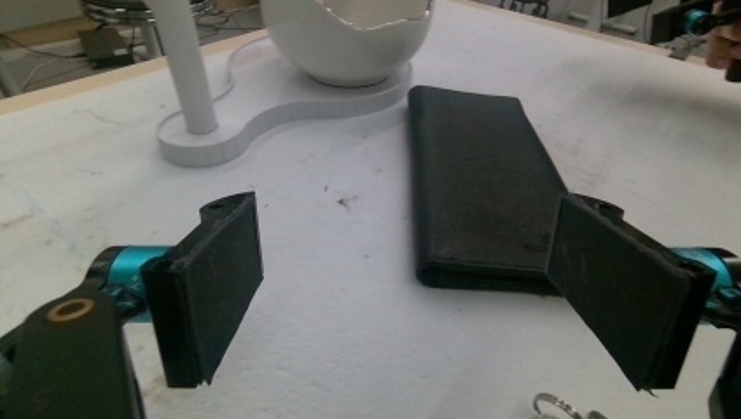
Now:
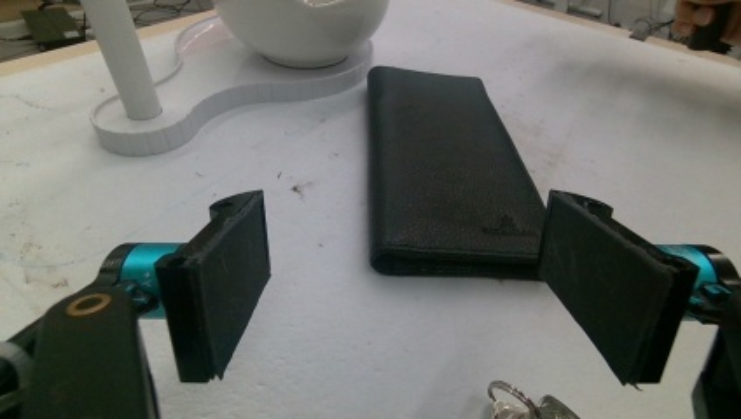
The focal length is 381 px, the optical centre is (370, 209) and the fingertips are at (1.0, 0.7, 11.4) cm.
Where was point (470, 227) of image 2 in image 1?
[513, 243]
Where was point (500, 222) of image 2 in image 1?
[542, 239]
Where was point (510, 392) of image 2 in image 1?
[557, 405]
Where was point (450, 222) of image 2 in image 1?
[492, 238]
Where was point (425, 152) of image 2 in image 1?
[466, 170]
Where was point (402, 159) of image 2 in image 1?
[445, 176]
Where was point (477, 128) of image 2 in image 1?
[517, 147]
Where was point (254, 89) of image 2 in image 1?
[301, 107]
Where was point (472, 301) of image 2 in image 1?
[515, 315]
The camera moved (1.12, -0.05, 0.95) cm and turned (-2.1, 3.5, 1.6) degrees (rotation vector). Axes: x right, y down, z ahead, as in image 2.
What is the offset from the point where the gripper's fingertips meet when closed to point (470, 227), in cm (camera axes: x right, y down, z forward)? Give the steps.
In image 1: (513, 243)
Lens distortion: small
Corrected for the turn = (513, 243) rotated by (2.1, -3.5, -1.6) degrees = (487, 225)
Disparity in x = 487 - 470 = 17 px
Pixels from centre = 487 - 370 = 117 px
Depth = (focal length * move right - pixels from centre * move ahead) / disparity = (381 * 1.12 - 117 * 0.95) / 17 = (426.72 - 111.15) / 17 = 315.57 / 17 = 18.6 cm
Right of the camera = (x - centre x) * depth / focal length = (470 - 370) * 18.6 / 381 = 4.9 cm
Down from the camera = (y - centre y) * depth / focal length = (227 - 209) * 18.6 / 381 = 0.9 cm
From the fingertips = (right, down, depth) - fingertips = (4.9, 0.9, 18.6) - (1.0, 0.7, 11.4) = (3.9, 0.2, 7.2) cm
Between the fingers? no
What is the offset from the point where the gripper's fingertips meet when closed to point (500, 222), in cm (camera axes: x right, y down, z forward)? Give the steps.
In image 1: (542, 239)
Lens distortion: small
Corrected for the turn = (542, 239) rotated by (2.1, -3.5, -1.6) degrees = (515, 220)
Disparity in x = 515 - 500 = 15 px
Pixels from centre = 515 - 370 = 145 px
Depth = (focal length * move right - pixels from centre * move ahead) / disparity = (381 * 1.12 - 145 * 0.95) / 15 = (426.72 - 137.75) / 15 = 288.97 / 15 = 19.3 cm
Right of the camera = (x - centre x) * depth / focal length = (500 - 370) * 19.3 / 381 = 6.6 cm
Down from the camera = (y - centre y) * depth / focal length = (222 - 209) * 19.3 / 381 = 0.7 cm
From the fingertips = (right, down, depth) - fingertips = (6.6, 0.7, 19.3) - (1.0, 0.7, 11.4) = (5.6, 0.0, 7.9) cm
Between the fingers? no
